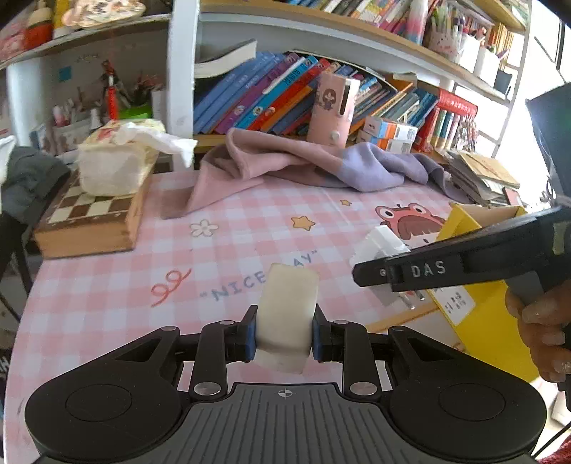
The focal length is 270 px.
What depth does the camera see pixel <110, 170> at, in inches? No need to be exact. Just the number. 10
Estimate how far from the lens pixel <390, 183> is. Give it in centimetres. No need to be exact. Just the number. 51
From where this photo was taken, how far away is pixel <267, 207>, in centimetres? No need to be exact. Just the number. 40
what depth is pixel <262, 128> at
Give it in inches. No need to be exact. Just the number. 21
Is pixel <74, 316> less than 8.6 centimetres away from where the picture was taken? no
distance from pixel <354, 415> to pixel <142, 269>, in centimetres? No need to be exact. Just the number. 29
